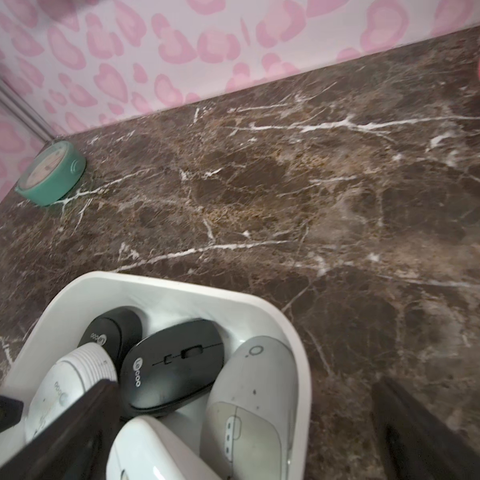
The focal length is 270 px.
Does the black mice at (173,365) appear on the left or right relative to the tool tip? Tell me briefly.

The black mice at (173,365)? left.

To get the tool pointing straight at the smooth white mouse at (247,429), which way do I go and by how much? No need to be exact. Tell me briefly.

0 inches right and 3 inches down.

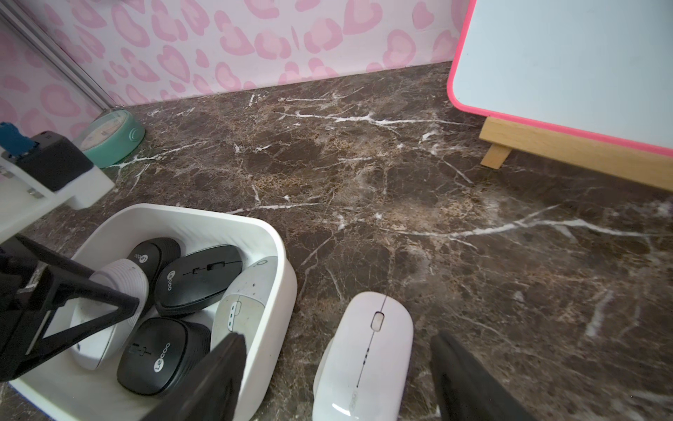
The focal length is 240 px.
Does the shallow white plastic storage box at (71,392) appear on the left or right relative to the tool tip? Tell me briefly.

The shallow white plastic storage box at (71,392)? left.

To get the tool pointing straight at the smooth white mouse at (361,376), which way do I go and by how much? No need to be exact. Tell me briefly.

1 inch right and 3 inches down.

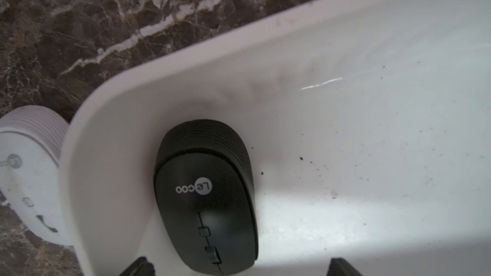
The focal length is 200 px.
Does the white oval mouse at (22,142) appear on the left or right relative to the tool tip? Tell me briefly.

The white oval mouse at (22,142)? left.

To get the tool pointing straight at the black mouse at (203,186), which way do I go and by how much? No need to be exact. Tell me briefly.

1 inch left and 1 inch up.

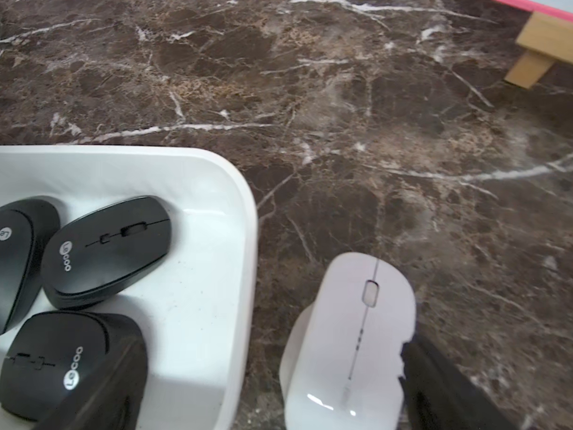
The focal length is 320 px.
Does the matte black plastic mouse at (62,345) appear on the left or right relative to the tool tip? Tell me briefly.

The matte black plastic mouse at (62,345)? left.

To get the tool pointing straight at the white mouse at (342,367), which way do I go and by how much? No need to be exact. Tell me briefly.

2 inches right and 3 inches down.

